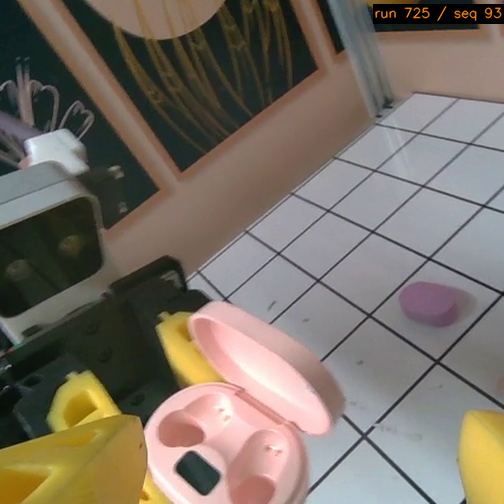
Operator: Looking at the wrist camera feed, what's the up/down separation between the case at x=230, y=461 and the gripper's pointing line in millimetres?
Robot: down: 45
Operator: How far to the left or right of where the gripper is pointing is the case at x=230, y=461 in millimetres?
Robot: left: 21
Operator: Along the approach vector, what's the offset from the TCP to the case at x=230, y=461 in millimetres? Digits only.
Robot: 32
